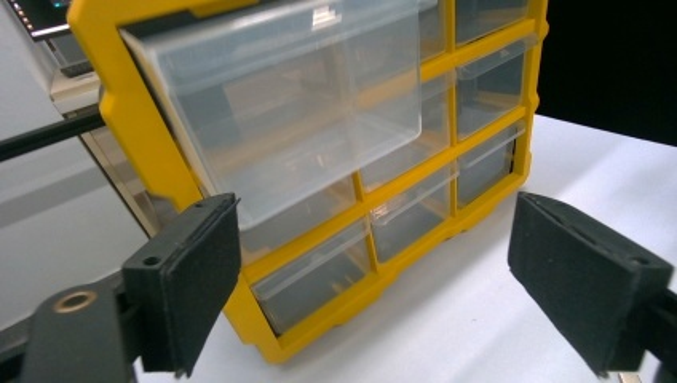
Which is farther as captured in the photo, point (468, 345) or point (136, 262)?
point (468, 345)

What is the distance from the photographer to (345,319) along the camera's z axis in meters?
0.346

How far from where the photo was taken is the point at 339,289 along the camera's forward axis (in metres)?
0.345

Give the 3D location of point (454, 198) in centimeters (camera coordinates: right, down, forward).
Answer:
(13.1, 0.8, 39.5)

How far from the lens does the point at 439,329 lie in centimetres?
32.4

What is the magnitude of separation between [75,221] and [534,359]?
1.381 m

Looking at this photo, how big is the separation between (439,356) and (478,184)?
208 millimetres

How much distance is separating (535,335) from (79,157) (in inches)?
51.63

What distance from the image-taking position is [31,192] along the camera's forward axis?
107.3cm

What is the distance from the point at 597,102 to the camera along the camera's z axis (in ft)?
3.177

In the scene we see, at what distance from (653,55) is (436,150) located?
34.32 inches

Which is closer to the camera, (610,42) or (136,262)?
(136,262)

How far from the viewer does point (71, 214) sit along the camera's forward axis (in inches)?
45.52

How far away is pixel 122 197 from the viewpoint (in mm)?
1228

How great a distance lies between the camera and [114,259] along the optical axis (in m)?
1.295

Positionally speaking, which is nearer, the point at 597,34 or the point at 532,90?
the point at 532,90

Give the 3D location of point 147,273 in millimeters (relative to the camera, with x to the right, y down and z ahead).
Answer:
(-35, 15, 62)

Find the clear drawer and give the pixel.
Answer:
[286, 102]
